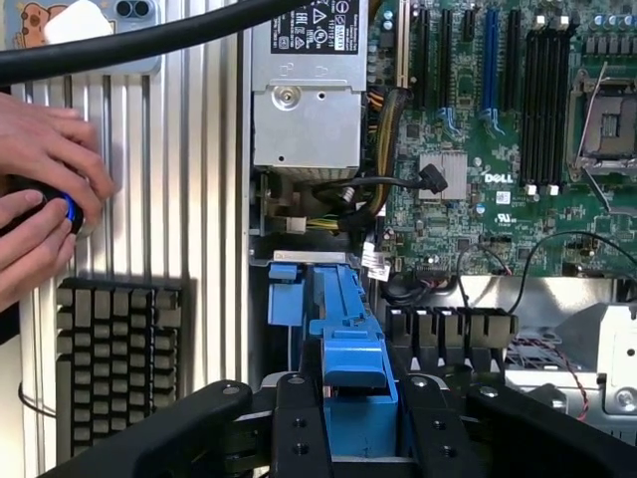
Is the keyboard out past 23 cm from the camera? Write "NOT_FOUND" for anything that's not in the picture. yes
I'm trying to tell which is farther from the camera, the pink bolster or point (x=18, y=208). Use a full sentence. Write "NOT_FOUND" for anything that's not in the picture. NOT_FOUND
Give me the depth of point (x=462, y=218). Use centimeters. Use a full sentence. The distance between the lens and point (x=462, y=218) is 37.6 cm.
Between point (x=310, y=422) and point (x=316, y=95), which is at greater depth? Use a full sentence. Comparing how far point (x=310, y=422) and point (x=316, y=95) are from the camera, the farther is point (x=316, y=95).
